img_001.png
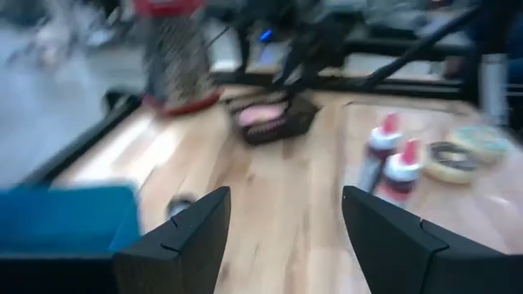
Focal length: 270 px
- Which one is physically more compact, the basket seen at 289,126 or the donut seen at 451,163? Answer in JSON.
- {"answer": "donut"}
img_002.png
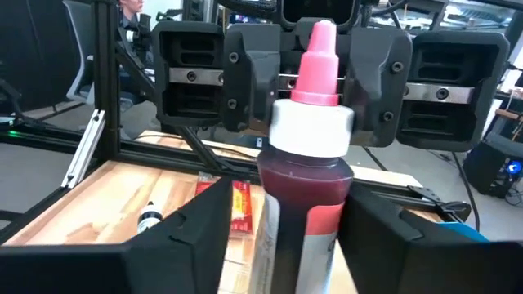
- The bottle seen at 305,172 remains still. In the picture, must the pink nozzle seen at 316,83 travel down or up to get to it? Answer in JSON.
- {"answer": "down"}
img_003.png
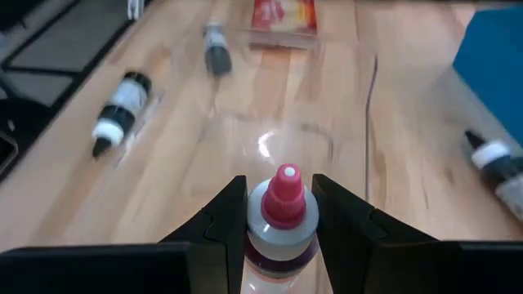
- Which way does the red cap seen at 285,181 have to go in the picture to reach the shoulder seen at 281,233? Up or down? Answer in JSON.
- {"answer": "down"}
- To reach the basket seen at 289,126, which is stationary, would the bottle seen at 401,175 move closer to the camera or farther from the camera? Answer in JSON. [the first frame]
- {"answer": "farther"}
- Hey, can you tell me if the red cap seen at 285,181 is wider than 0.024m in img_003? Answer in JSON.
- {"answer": false}
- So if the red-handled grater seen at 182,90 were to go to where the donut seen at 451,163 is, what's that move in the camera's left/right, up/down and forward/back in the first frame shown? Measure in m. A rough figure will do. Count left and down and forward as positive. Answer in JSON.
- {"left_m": -0.42, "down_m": 0.13, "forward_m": -0.14}
